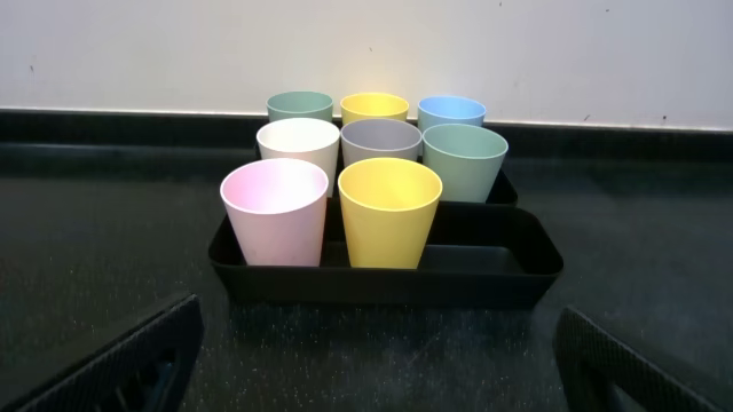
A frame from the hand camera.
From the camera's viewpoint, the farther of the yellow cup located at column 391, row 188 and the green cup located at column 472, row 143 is the green cup.
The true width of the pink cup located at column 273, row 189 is 6.5 centimeters.
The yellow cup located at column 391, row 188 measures 6.3 centimeters across.
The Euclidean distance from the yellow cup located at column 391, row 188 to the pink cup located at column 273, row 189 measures 9.3 centimeters.
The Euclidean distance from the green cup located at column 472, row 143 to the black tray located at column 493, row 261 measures 11.9 centimeters.
